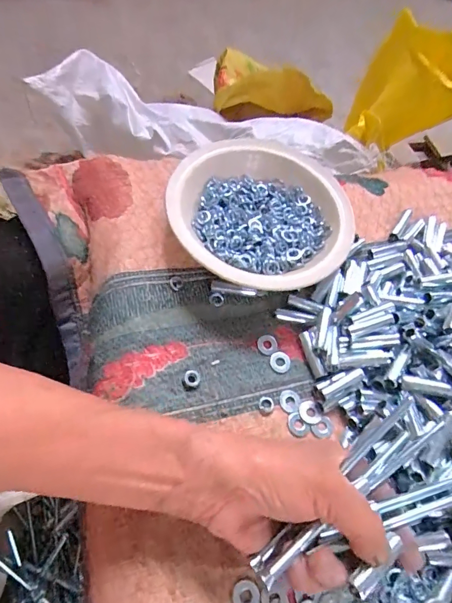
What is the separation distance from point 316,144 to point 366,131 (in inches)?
3.55

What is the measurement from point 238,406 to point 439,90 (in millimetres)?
814

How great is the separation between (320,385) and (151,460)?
161mm

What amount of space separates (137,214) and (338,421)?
25.9cm

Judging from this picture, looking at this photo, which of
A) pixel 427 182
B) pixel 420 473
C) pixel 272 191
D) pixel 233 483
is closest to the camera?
pixel 233 483

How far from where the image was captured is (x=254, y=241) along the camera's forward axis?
0.360 metres

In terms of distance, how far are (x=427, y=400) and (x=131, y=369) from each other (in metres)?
0.238

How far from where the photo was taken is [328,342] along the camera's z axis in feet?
1.136

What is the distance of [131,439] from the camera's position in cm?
23.3

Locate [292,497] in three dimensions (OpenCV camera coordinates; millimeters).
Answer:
(37, 108, 218)

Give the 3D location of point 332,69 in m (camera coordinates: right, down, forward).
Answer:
(0.465, -1.015, 1.733)

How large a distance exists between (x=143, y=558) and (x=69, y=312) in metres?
0.220

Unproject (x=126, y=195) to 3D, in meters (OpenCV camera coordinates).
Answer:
(-0.097, -0.103, 0.385)

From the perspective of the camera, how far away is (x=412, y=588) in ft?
0.910

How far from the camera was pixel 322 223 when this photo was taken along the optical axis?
0.379 m

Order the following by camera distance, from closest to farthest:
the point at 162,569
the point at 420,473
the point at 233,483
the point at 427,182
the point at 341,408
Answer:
1. the point at 233,483
2. the point at 162,569
3. the point at 420,473
4. the point at 341,408
5. the point at 427,182

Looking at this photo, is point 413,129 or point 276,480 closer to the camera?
point 276,480

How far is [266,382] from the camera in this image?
337mm

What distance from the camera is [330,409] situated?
328 millimetres

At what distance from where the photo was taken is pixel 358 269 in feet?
1.318

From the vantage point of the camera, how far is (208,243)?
35.3cm

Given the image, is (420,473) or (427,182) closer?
(420,473)
